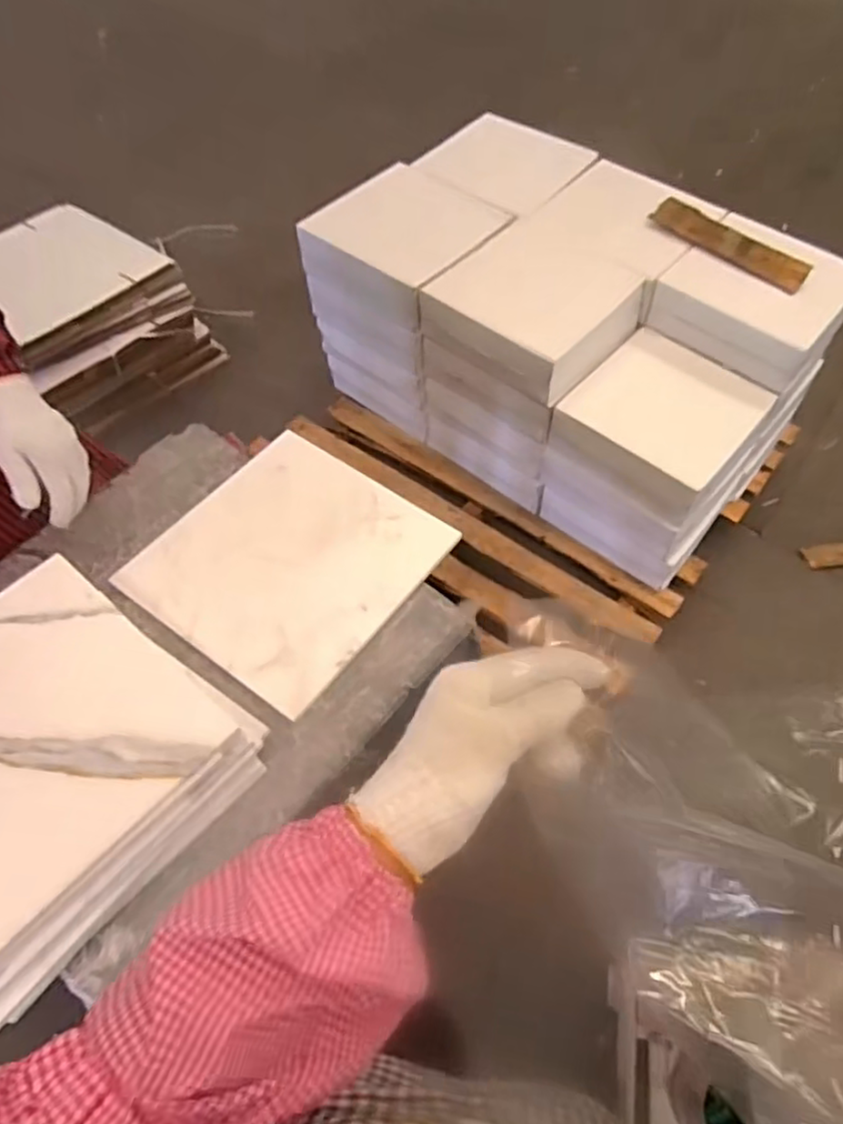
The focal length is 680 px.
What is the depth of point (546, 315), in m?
1.269
